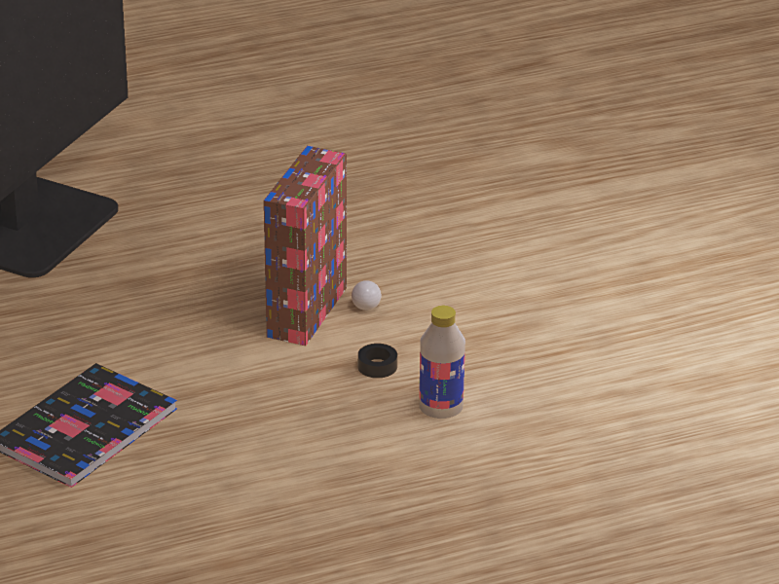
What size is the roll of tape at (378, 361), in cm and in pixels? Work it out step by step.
Actual size: about 5.0 cm
Edge pixels: (357, 361), (396, 361)
Size in the image = 396 - 357 = 39 px
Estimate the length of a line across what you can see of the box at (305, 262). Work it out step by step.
Actual size: about 25.8 cm
Edge pixels: (305, 148), (305, 345)
Size in the image = 345 - 148 = 197 px
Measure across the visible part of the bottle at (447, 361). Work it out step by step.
Actual size: about 5.5 cm
Edge pixels: (419, 361), (463, 362)
Size in the image = sqrt((463 - 419)^2 + (362 - 361)^2) = 44 px
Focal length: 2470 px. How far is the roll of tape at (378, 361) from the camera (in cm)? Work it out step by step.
Depth = focal length * actual size / size in the image = 2470 * 5.0 / 39 = 316.7 cm
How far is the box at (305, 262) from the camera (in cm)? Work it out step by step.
Depth = focal length * actual size / size in the image = 2470 * 25.8 / 197 = 323.5 cm
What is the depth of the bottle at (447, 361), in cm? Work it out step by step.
Depth = focal length * actual size / size in the image = 2470 * 5.5 / 44 = 308.8 cm
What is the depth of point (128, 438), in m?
3.066
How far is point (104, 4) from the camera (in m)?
3.492
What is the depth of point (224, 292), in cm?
335.5
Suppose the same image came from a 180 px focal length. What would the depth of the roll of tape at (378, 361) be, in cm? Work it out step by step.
Depth = focal length * actual size / size in the image = 180 * 5.0 / 39 = 23.1 cm
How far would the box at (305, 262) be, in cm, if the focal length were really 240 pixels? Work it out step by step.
Depth = focal length * actual size / size in the image = 240 * 25.8 / 197 = 31.4 cm
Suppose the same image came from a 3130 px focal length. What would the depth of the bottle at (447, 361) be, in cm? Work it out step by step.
Depth = focal length * actual size / size in the image = 3130 * 5.5 / 44 = 391.2 cm
